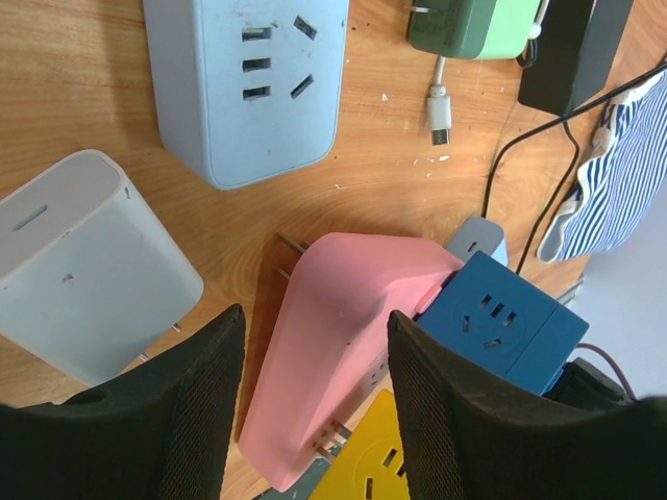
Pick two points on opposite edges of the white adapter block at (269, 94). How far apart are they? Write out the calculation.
True size ≈ 4.7 cm
Opposite edges: (155, 94), (339, 94)
Apparent size = 339 − 155 = 184 px
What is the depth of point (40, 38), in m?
0.093
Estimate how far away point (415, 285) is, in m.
0.173
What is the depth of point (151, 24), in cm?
10.1
